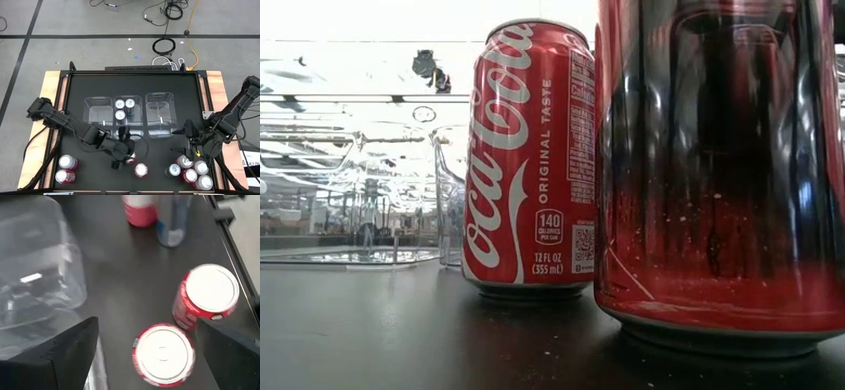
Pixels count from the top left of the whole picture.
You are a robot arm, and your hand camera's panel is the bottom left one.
Relative to the camera, the red can at (163, 354) sits at a depth of 15.8 cm.
The distance from the camera to the point at (4, 301) comes out to 34.7 cm.
Of the point at (206, 381) and the point at (98, 208), the camera is farther from the point at (98, 208).
The Euclidean distance from the red can at (163, 354) to the point at (98, 208) measures 34.5 cm.
From the lens, the point at (163, 364) is about 15.4 cm away.
The scene depth at the point at (227, 348) is 7.8 cm.
The point at (65, 297) has a depth from the camera of 32.8 cm.
The point at (24, 275) has a depth from the camera of 35.9 cm.
